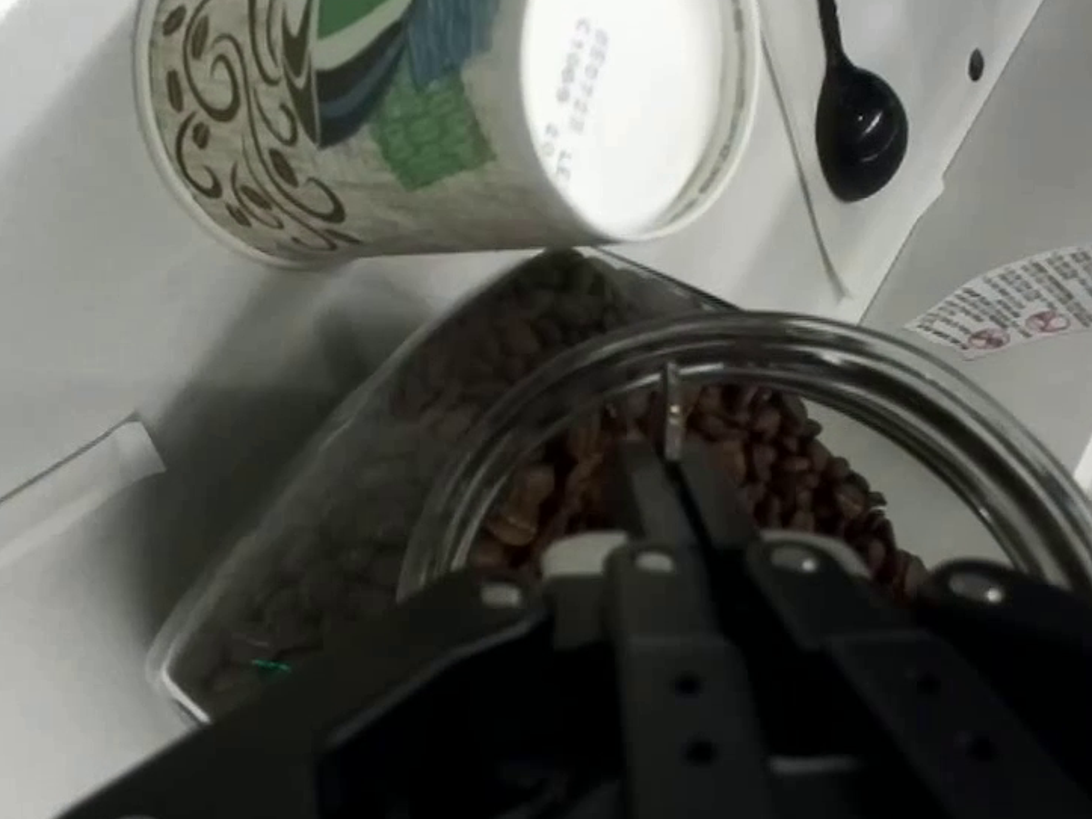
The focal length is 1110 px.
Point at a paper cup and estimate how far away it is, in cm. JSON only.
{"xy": [447, 67], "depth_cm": 18.5}
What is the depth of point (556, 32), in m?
0.18
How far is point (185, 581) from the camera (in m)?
0.28
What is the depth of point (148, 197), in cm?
25.5
